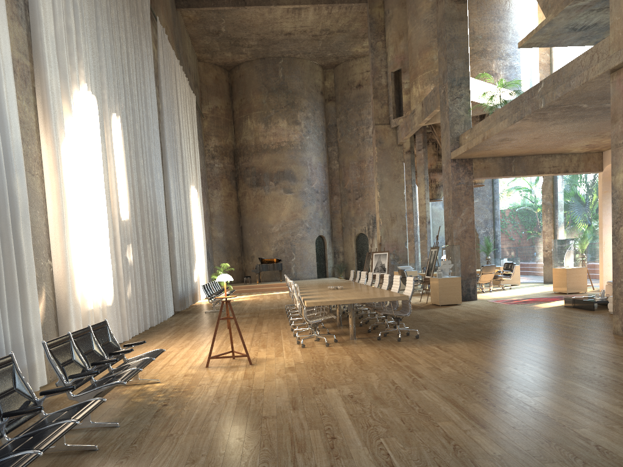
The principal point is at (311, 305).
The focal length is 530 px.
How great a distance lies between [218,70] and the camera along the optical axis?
2747cm

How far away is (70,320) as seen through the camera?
7.47m

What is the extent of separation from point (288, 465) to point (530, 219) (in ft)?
121

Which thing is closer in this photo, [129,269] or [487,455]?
[487,455]

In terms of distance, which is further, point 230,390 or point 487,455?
point 230,390

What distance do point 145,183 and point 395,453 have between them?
10634 mm

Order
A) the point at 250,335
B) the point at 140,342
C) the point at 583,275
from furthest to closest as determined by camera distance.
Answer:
the point at 583,275 → the point at 250,335 → the point at 140,342

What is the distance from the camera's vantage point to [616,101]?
775 cm

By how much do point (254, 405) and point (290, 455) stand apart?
59.0 inches

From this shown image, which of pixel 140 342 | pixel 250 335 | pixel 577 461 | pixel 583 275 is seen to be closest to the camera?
pixel 577 461

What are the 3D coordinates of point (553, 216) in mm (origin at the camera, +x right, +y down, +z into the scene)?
(8588, -3162, 18988)

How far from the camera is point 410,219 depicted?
885 inches

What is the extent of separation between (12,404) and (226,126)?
86.1 feet

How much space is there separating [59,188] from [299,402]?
15.3ft

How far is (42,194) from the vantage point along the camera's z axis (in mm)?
7203

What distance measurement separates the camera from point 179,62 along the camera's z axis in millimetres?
20451

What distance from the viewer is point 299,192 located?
27.5 metres

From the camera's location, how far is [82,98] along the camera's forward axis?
8603mm

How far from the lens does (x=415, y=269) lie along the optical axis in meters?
40.3

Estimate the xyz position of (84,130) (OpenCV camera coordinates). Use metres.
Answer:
(-3.67, -2.83, 8.63)

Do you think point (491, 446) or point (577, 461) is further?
point (491, 446)

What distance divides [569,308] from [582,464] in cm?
913

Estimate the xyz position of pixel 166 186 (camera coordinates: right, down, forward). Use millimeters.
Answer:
(-4289, -3530, 15802)
